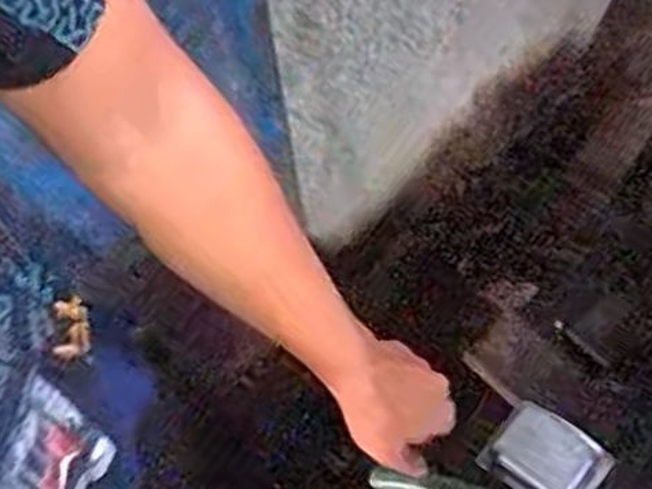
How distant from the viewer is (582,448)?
2.147 ft

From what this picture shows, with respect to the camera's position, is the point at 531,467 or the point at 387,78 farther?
the point at 387,78

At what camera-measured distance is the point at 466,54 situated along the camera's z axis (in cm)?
124.8

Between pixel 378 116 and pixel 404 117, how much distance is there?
0.216ft

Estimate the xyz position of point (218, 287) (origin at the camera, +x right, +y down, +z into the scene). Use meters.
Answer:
(-0.059, 0.024, 0.472)

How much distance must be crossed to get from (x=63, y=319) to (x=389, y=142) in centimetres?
79.9

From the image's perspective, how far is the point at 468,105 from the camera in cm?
140.2

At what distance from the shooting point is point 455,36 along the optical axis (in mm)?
1193

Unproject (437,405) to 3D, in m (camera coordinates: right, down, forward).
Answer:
(0.077, 0.112, 0.586)

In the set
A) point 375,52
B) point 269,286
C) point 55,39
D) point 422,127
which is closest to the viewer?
point 55,39

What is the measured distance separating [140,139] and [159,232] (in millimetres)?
60

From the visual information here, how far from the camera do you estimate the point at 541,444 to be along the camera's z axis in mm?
662

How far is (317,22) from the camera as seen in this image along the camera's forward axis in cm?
100.3

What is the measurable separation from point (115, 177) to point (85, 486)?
0.20 meters

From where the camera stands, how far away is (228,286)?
472mm

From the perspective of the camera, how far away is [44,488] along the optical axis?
46.1 centimetres

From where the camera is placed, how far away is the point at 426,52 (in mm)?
1170

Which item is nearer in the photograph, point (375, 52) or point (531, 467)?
point (531, 467)

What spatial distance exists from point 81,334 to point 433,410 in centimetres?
23.8

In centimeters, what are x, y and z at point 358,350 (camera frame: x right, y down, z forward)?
(2.0, 6.6, 52.5)

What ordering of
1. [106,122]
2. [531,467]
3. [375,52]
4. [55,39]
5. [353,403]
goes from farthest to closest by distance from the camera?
[375,52], [531,467], [353,403], [106,122], [55,39]

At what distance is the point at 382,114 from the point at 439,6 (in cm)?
16.6
